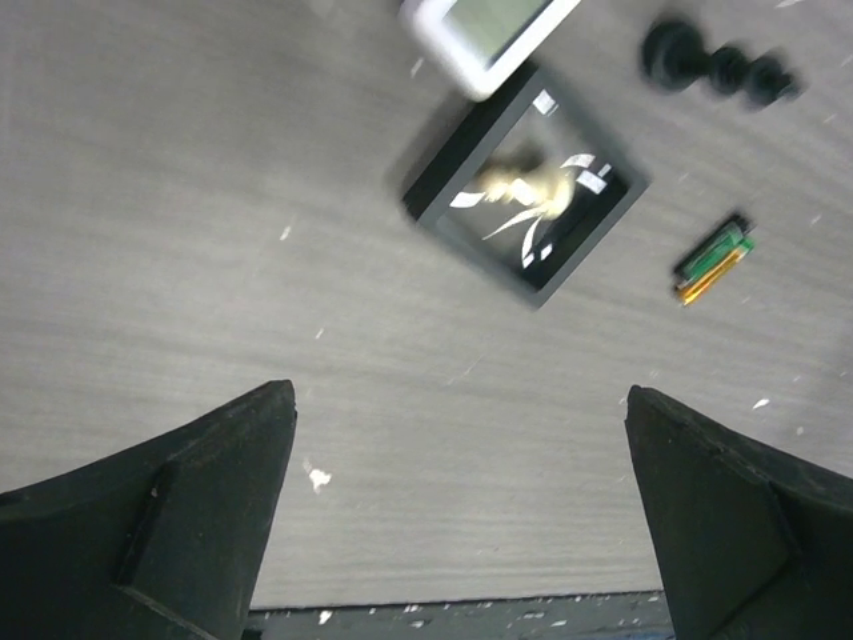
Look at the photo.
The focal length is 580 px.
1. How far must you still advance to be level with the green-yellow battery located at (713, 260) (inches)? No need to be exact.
5
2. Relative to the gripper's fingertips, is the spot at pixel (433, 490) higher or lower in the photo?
lower
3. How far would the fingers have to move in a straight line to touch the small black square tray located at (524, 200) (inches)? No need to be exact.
4
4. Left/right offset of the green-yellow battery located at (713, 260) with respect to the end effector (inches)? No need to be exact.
5 to the right
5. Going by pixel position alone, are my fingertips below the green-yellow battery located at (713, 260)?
yes
